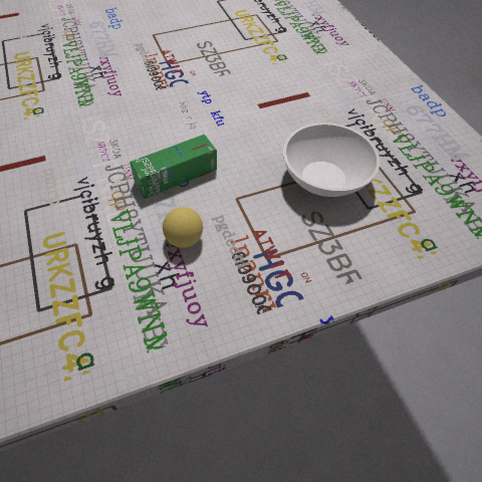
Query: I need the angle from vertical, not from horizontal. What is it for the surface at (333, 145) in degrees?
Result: 37 degrees
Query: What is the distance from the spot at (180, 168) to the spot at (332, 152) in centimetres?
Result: 17.8 centimeters
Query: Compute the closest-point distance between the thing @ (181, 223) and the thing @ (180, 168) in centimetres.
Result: 4.8 centimeters
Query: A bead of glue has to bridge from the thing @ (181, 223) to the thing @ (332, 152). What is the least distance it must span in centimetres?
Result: 10.6 centimeters
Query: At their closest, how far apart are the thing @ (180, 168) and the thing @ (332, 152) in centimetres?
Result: 7.1 centimeters
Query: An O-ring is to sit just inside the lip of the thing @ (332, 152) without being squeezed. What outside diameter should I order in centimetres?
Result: 9.4 centimeters
